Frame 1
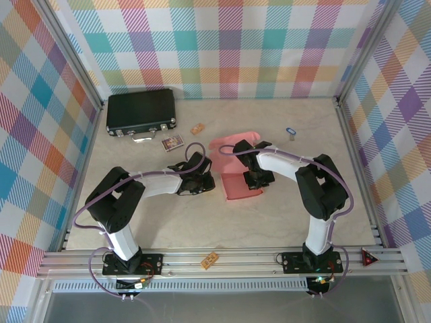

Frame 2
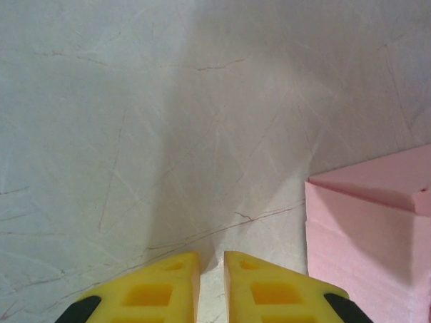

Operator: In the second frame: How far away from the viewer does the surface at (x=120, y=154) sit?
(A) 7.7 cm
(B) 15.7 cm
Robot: (A) 7.7 cm
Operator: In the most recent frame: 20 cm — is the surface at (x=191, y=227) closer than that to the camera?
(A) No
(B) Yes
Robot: (B) Yes
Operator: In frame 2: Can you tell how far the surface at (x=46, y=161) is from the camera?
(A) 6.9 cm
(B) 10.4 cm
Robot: (A) 6.9 cm
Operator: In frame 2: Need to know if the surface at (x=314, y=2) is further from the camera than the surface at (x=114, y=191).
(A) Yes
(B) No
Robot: (A) Yes
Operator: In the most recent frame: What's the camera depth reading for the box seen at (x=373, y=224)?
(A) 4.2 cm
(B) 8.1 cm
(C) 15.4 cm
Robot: (B) 8.1 cm
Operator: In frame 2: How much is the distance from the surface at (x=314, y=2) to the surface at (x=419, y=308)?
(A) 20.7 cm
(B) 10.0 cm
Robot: (B) 10.0 cm
